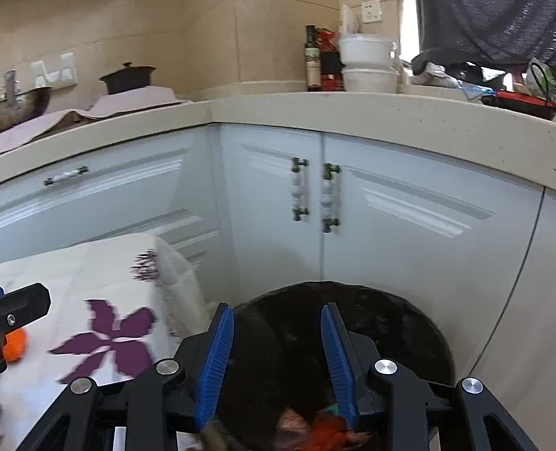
> Now find how far the spot at (x=470, y=247) is from the bin seen at (x=415, y=327).
A. 17.9 centimetres
B. 12.0 centimetres
B
> Depth estimate for the bin seen at (x=415, y=327), please.
A. 12.0 centimetres
B. 7.3 centimetres
C. 19.7 centimetres
D. 32.3 centimetres
D
> When you look at this photo, can you tell me which of the two, the spot at (x=470, y=247) or the spot at (x=172, y=168), is positioned farther away from the camera that took it?
A. the spot at (x=172, y=168)
B. the spot at (x=470, y=247)
A
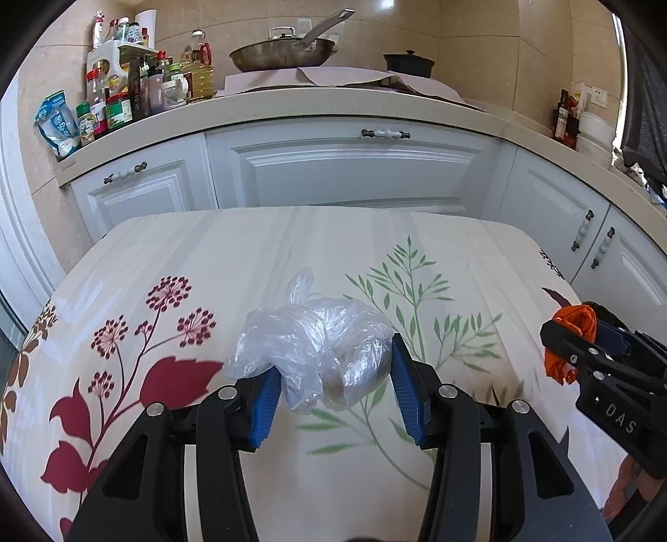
> Now find how far the spot at (x=288, y=235) is from the flowered tablecloth seen at (x=187, y=259).
A. 12.9 centimetres
B. 23.0 centimetres
A
> Depth estimate for the flowered tablecloth seen at (x=187, y=259), please.
A. 16.6 centimetres
B. 27.2 centimetres
C. 44.6 centimetres
B
> When you look at this photo, can you tell me which of the two, the spot at (x=241, y=200) or the spot at (x=487, y=357), is positioned farther away from the camera that took it?
A. the spot at (x=241, y=200)
B. the spot at (x=487, y=357)
A
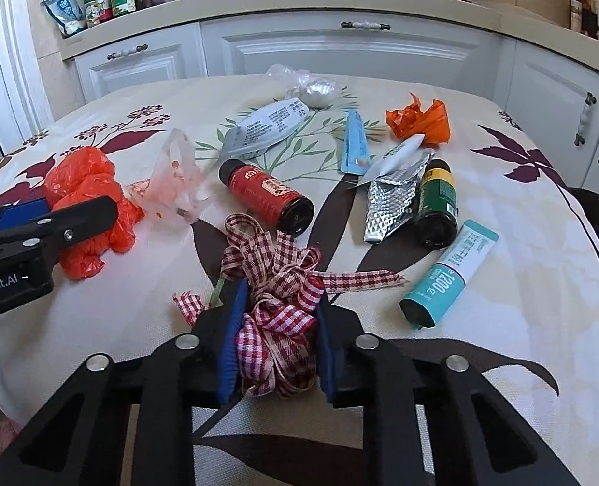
> Now find how far the green bottle seen at (x=437, y=202) is from the grey pouch seen at (x=266, y=128).
A. 51.5 centimetres
B. 26.5 centimetres
C. 13.6 centimetres
C
> Depth estimate for the foil wrapper seen at (x=392, y=200), please.
A. 72.2 centimetres
B. 16.4 centimetres
C. 34.4 centimetres
B
> When you look at this photo, can you tell me which of the two, the small orange bag seen at (x=418, y=120) or the green bottle seen at (x=437, y=202), is positioned farther away from the camera that took it?
A. the small orange bag
B. the green bottle
A
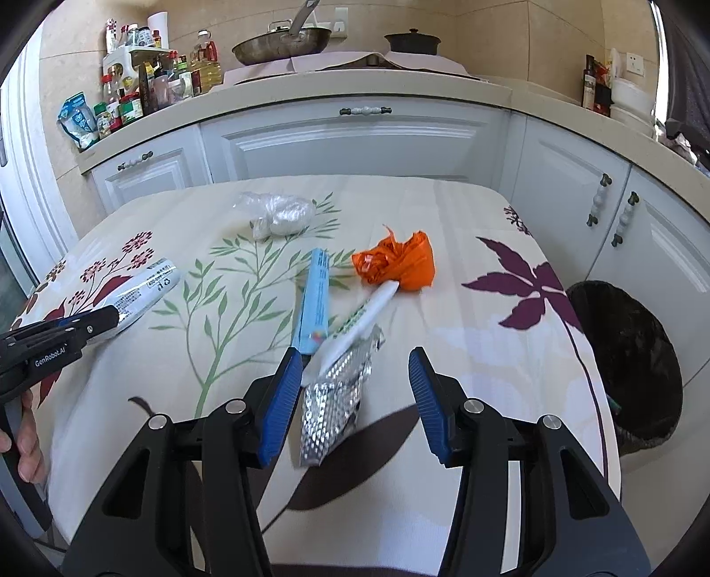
> Now find how far the crumpled silver foil wrapper seen at (x=333, y=408) is from the light blue sachet seen at (x=314, y=301).
A. 15.2 centimetres
B. 8.0 centimetres
B
> Depth estimate for the light blue sachet seen at (x=314, y=301), please.
A. 11.8 centimetres
B. 7.4 centimetres
C. 4.7 centimetres
D. 18.6 centimetres
D
> When you look at this photo, can you tell me which of the two, the crumpled orange bag seen at (x=400, y=262) or the spot at (x=207, y=102), is positioned farther away from the camera that took it?
A. the crumpled orange bag seen at (x=400, y=262)
B. the spot at (x=207, y=102)
B
